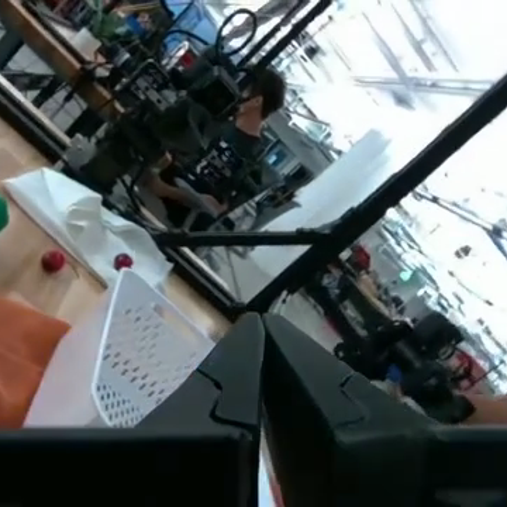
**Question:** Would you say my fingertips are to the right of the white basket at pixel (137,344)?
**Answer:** Yes

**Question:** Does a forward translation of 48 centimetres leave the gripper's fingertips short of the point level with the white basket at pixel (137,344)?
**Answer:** No

